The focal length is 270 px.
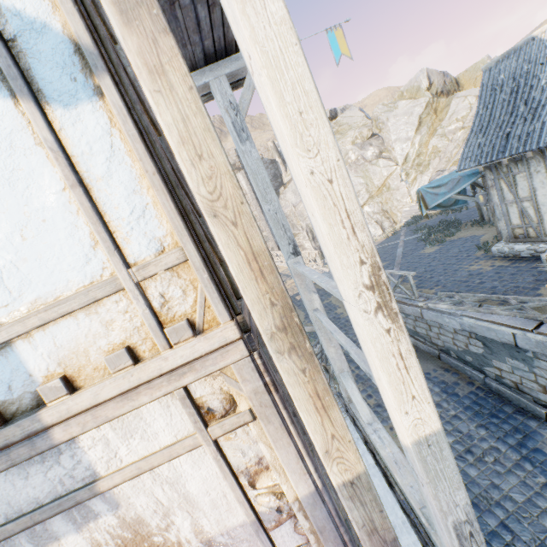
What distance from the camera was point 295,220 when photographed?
37719 mm

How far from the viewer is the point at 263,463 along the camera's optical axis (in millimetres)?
2021

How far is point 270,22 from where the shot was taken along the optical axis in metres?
1.43

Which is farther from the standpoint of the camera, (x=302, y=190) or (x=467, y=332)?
(x=467, y=332)

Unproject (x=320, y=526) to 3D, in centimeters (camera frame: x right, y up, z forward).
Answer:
(36, -196, 211)

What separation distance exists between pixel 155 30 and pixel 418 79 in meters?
38.1

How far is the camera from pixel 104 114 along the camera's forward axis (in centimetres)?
158

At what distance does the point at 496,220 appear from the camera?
413 inches

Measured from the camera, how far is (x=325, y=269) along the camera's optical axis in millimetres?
18766

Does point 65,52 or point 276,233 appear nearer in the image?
point 65,52

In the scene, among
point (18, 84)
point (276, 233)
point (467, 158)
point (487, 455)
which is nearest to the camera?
point (18, 84)

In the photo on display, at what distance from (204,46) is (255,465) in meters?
4.65

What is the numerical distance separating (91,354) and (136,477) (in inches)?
36.4

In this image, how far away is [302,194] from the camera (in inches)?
68.2

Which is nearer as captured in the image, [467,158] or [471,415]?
[471,415]

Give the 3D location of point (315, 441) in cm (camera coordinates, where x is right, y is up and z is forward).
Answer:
(28, -112, 182)

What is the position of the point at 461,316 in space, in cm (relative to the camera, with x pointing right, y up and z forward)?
(518, -119, 752)

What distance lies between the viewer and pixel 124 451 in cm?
189

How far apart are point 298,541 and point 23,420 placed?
218 centimetres

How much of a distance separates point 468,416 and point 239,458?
26.1 ft

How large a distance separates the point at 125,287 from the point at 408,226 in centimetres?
2204

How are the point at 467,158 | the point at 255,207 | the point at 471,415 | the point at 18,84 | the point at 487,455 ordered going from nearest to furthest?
1. the point at 18,84
2. the point at 487,455
3. the point at 471,415
4. the point at 467,158
5. the point at 255,207

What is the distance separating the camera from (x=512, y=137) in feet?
27.1
